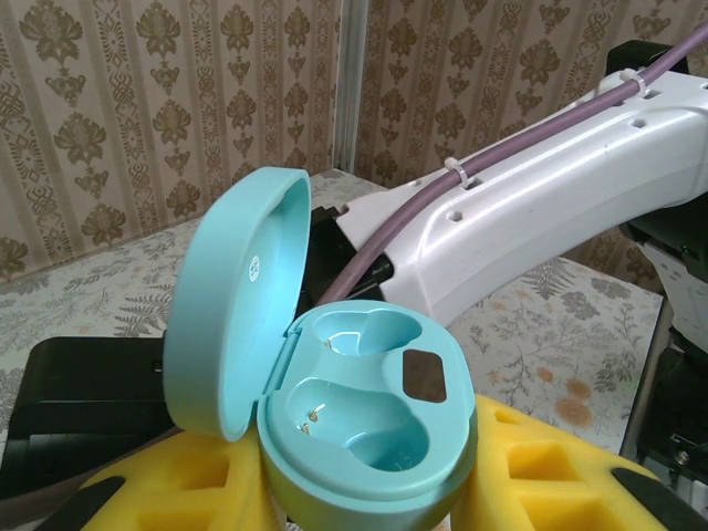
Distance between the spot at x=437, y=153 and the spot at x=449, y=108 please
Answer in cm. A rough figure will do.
approx 9 cm
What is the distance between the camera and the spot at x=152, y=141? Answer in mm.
Around 687 mm.
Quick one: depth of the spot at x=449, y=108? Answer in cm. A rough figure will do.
Its depth is about 86 cm.
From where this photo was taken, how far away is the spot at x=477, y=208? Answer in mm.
Maybe 176 mm.
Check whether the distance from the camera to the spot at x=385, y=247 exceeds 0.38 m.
no
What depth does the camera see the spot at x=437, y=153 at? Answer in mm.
Around 916 mm.
